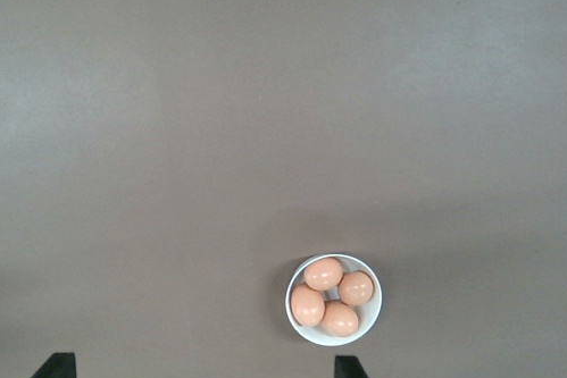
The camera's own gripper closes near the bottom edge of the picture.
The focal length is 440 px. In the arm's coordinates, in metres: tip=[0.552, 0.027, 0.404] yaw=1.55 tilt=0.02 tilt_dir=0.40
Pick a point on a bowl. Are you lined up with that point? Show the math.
Bowl: at (333, 301)
Where the gripper would land: (224, 210)
Offset right in the image ≈ 0.134 m
Offset up in the image ≈ -0.112 m
Image right, in the arm's axes = (cos(yaw), sin(yaw)) = (cos(1.55), sin(1.55)) = (0.021, 1.000)
Image up, in the arm's axes = (-sin(yaw), cos(yaw)) = (-1.000, 0.021)
Move = offset right × image right + offset up × image up = 0.134 × (0.021, 1.000) + (-0.112) × (-1.000, 0.021) = (0.115, 0.132) m
New position = tip + move = (0.552, 0.027) + (0.115, 0.132) = (0.667, 0.159) m
Length of the move = √(0.115² + 0.132²) = 0.175 m
Lined up (within 0.02 m)? 0.175 ≥ 0.02, so no
